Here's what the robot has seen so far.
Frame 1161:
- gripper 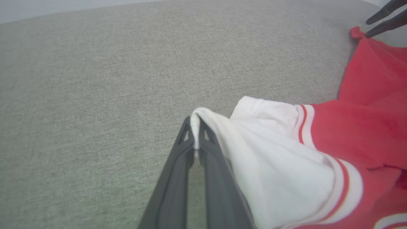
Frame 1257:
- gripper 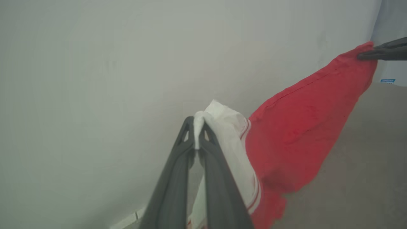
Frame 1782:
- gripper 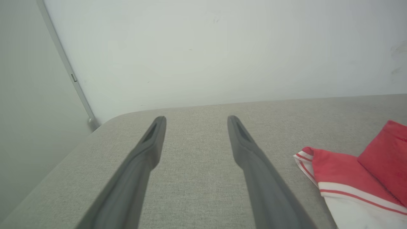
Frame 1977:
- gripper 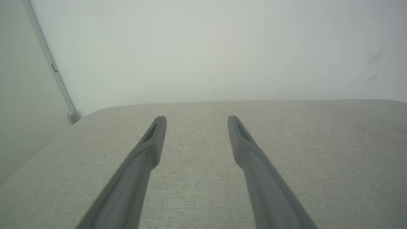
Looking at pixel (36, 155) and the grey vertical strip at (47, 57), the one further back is the grey vertical strip at (47, 57).
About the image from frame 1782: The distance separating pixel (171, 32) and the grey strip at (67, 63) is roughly 20 inches.
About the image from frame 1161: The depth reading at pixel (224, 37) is 9 inches.
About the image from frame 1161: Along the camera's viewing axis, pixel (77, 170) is 5 inches out.
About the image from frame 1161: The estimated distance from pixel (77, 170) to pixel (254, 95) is 7 inches.
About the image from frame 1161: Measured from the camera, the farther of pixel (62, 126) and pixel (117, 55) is pixel (117, 55).
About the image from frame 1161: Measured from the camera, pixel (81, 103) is 6 inches away.
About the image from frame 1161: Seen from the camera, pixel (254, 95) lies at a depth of 7 inches.
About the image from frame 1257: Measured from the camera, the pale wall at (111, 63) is 13 inches away.
